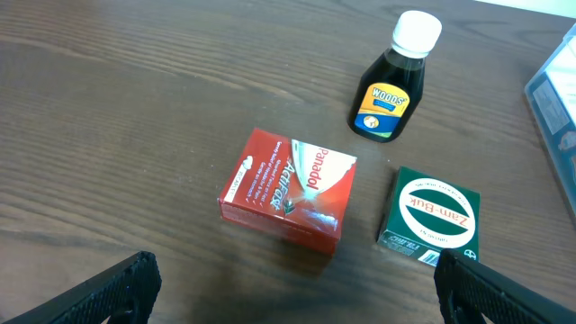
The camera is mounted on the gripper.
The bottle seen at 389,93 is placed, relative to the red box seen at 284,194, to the right in this shot.
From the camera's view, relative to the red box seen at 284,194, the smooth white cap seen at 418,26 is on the right.
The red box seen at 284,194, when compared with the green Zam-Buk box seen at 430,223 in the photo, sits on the left.
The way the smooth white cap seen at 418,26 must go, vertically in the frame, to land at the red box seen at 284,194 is down.
